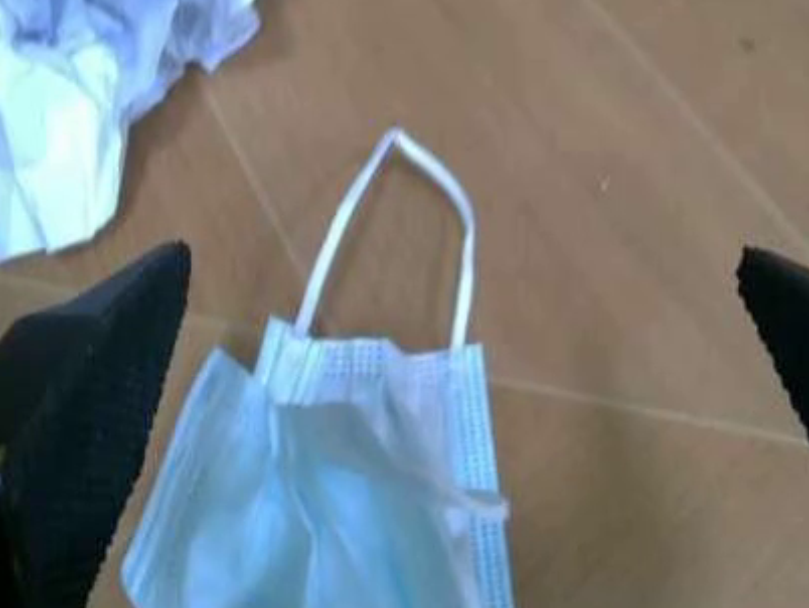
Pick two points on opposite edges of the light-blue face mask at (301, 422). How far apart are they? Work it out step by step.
Physical span ≈ 10.0 cm
Opposite edges: (173, 434), (487, 405)
Span in pixels = √((487 − 173)² + (434 − 405)²) = 315 px
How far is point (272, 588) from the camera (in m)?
0.188
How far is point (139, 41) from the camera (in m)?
0.243
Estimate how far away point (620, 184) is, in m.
0.248
